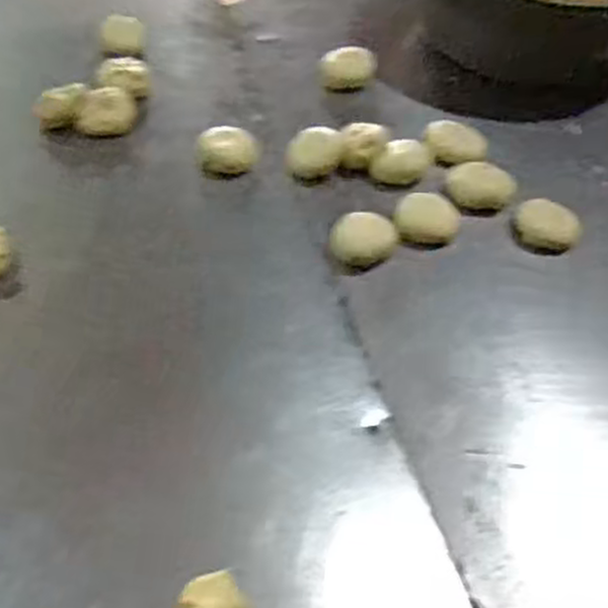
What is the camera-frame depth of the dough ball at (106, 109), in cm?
82.1
